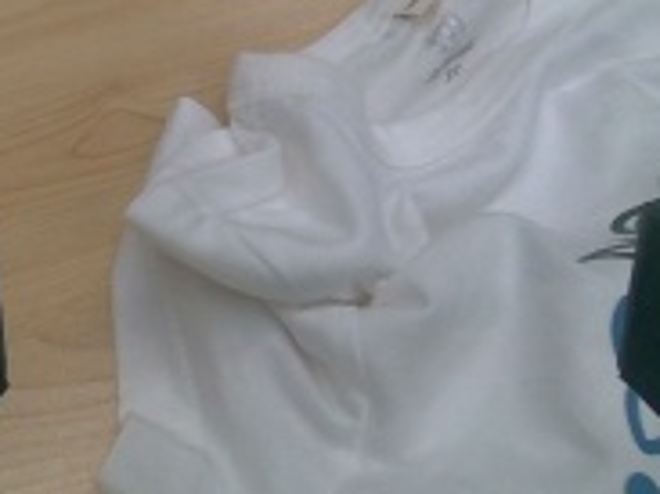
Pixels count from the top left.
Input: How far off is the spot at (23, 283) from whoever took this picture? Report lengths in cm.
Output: ~19.3 cm
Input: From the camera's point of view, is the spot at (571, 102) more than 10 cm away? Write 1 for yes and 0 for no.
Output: 1
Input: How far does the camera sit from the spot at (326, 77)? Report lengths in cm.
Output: ~20.8 cm
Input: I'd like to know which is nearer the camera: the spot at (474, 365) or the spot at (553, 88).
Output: The spot at (474, 365)
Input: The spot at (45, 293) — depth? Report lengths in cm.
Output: ~19.3 cm
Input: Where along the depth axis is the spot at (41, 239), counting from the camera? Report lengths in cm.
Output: ~20.0 cm
